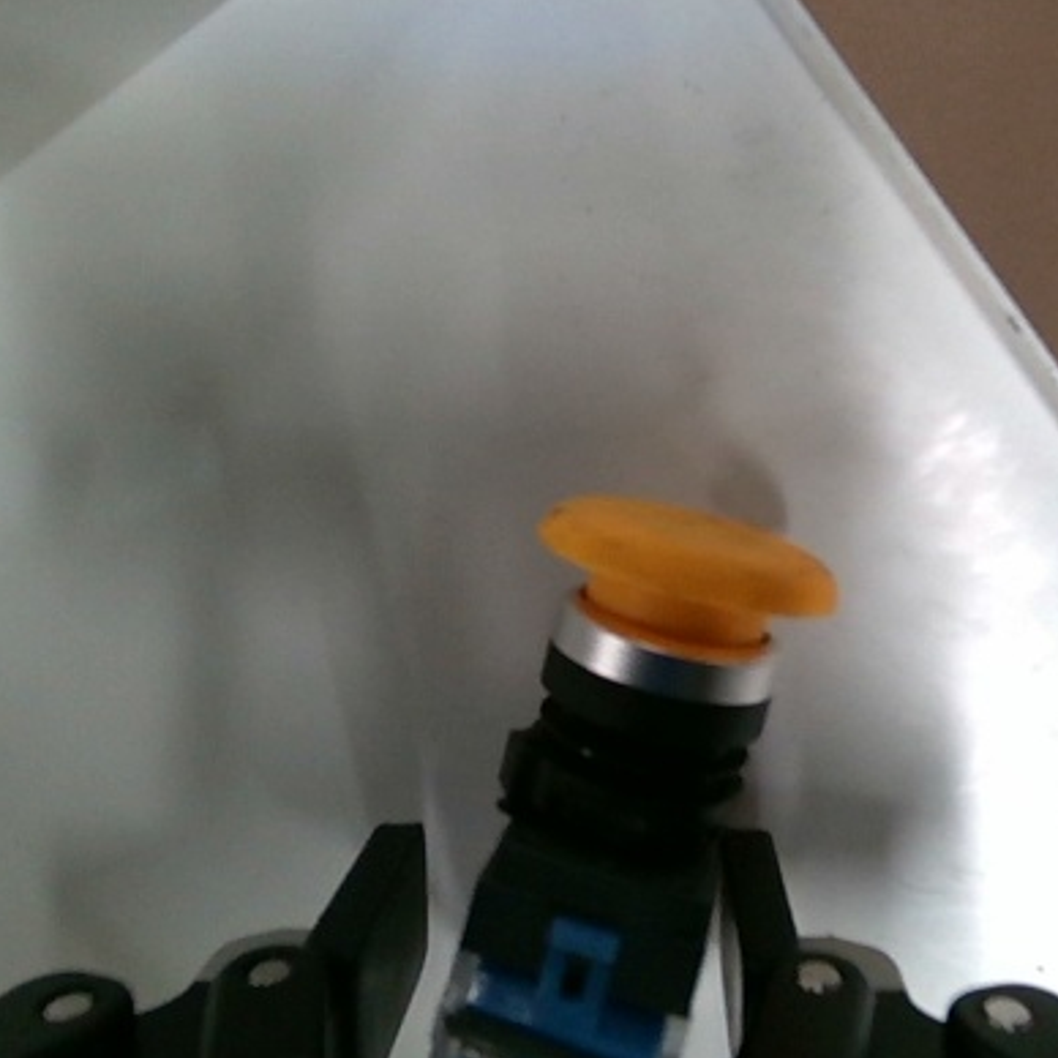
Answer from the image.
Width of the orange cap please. About 1.8 cm
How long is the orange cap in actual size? About 3.4 cm
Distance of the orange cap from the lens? About 12.9 cm
